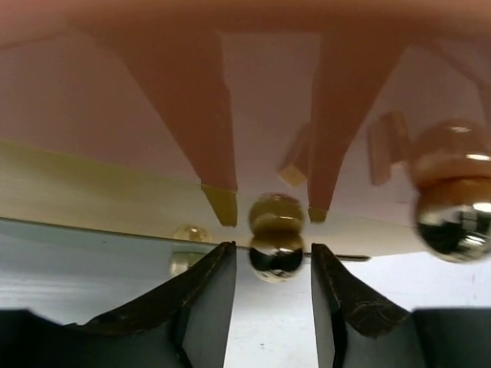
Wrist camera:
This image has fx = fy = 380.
Q: Give the depth of the round metal knob located at (461, 215) relative to the camera.
A) 0.083 m
B) 0.157 m
A: A
Q: gripper to the round metal knob located at (461, 215): go left or go right?
A) left
B) right
A: B
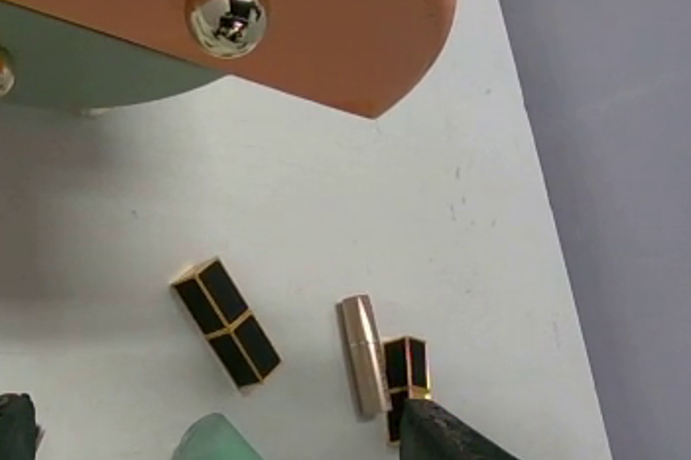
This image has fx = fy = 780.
Q: Give the depth of the round metal knob located at (227, 6) relative to the camera.
A) 0.199 m
B) 0.650 m
C) 0.438 m
D) 0.295 m
A: A
Q: gripper to the rose-gold tube located at (363, 345): go left or go right?
A) left
B) right
A: B
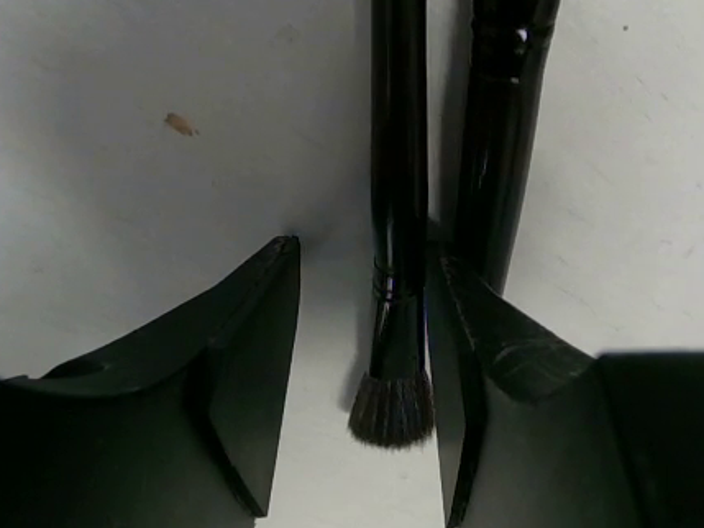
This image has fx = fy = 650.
Q: Give the depth of the black brush located at (393, 417) relative to the camera.
A) 0.088 m
B) 0.178 m
A: B
